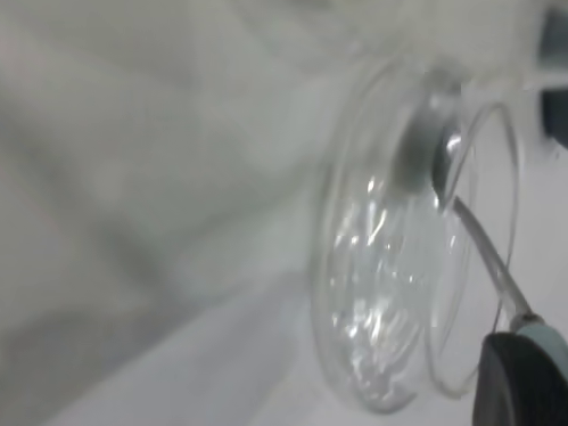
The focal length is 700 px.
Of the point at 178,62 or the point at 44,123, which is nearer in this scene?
the point at 44,123

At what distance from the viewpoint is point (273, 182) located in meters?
0.145

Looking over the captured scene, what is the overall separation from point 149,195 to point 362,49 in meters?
0.079

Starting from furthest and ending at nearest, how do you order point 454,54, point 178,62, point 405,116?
point 454,54
point 405,116
point 178,62

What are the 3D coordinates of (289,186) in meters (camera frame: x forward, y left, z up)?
(0.151, -0.001, 0.006)

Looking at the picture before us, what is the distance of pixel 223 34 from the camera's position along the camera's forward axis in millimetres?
124

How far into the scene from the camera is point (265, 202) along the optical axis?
144 mm

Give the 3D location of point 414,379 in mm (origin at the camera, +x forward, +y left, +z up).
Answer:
(239, -45, -57)

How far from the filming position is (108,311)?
11.0 cm

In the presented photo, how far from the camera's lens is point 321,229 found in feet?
0.544

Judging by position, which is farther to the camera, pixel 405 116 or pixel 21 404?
pixel 405 116

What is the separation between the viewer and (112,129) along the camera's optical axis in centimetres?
10.5

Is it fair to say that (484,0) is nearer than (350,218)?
No

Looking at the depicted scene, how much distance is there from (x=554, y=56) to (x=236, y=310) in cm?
23.6

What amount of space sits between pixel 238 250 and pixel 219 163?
19 mm

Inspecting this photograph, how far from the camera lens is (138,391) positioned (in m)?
0.119

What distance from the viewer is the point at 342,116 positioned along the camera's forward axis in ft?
0.546

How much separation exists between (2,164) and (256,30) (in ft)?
0.195

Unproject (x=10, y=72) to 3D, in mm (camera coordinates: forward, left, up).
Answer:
(89, 34, 18)

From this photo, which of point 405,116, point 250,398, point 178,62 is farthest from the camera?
point 405,116

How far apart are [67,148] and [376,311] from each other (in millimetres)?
123

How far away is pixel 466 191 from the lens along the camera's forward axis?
258 millimetres

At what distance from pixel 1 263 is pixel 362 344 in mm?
123
